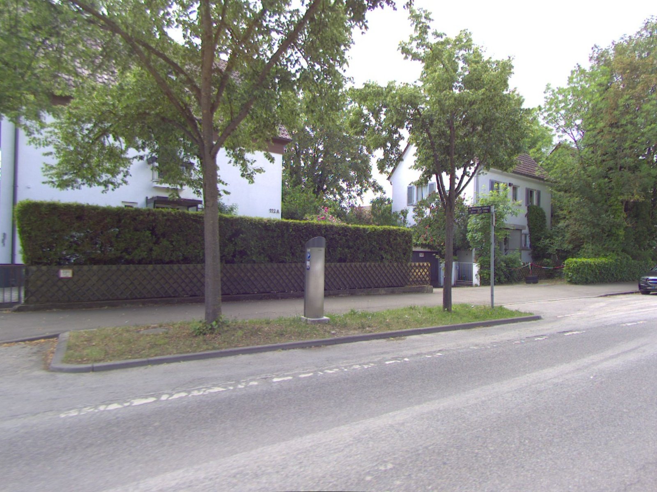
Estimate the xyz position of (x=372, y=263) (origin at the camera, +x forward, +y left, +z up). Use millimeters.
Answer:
(13778, -1492, -564)

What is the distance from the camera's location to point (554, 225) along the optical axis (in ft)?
88.2

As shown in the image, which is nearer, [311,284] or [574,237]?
[311,284]

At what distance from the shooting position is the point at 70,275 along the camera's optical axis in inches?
365

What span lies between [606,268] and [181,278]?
72.8ft

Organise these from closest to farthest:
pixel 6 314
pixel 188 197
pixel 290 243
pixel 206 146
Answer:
pixel 206 146 < pixel 6 314 < pixel 290 243 < pixel 188 197

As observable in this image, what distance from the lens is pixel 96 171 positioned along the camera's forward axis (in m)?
9.12

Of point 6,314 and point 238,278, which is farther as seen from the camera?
point 238,278

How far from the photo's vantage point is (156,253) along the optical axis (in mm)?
10213

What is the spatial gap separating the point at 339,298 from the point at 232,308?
3.35m

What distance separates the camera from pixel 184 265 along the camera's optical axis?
10526 mm

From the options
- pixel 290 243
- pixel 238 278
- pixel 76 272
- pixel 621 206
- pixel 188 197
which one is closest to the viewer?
pixel 76 272

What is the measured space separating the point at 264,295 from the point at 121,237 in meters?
4.01

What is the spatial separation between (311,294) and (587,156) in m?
23.3

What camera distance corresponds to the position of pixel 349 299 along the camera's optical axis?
11.8m

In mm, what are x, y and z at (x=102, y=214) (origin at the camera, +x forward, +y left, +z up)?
(9476, 5323, 716)

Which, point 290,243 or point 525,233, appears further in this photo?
point 525,233

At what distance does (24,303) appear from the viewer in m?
8.75

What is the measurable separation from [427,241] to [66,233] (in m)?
17.4

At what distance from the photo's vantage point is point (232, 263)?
11.3 meters

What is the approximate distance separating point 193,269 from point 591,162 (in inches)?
1037

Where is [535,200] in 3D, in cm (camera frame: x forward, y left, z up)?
(2872, -1463, 309)

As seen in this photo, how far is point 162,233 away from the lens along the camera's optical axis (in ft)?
34.2
